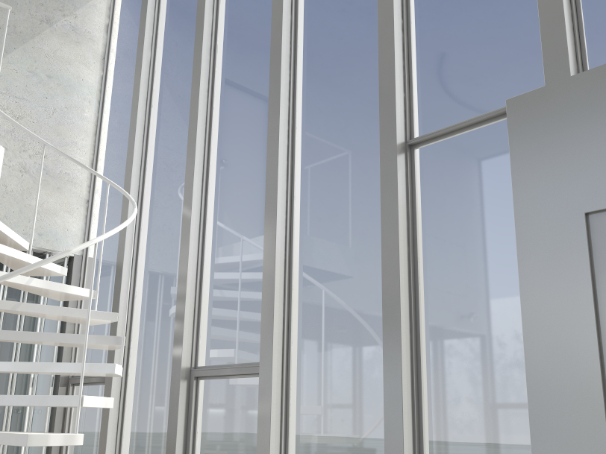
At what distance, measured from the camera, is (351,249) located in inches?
143

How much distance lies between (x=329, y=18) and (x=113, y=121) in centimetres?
282

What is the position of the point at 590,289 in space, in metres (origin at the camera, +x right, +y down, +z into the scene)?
(1.10, 0.24, 2.53)

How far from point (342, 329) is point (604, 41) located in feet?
6.11

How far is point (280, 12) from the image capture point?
4.40 meters

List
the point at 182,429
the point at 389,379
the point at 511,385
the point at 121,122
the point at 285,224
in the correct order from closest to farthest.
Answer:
the point at 511,385, the point at 389,379, the point at 285,224, the point at 182,429, the point at 121,122

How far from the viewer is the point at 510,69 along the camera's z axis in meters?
3.15

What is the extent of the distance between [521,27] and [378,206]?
44.0 inches

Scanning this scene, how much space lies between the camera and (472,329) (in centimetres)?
300

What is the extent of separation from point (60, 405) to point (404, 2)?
2931mm

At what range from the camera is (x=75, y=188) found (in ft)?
19.9

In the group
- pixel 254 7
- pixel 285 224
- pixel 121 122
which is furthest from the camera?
pixel 121 122

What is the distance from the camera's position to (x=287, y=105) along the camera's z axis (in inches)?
167

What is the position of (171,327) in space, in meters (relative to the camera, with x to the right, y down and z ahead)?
(-0.95, 0.73, 4.77)

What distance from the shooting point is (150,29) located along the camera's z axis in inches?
232

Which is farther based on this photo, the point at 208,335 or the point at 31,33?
the point at 31,33

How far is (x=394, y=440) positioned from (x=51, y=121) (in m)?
4.50

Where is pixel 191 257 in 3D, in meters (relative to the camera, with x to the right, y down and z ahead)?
(-0.78, 0.21, 4.61)

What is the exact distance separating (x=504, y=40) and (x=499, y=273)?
1138 millimetres

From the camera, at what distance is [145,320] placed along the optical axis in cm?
505

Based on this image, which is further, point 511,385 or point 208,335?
point 208,335

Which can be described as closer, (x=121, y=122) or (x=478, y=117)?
(x=478, y=117)

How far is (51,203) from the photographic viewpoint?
589cm
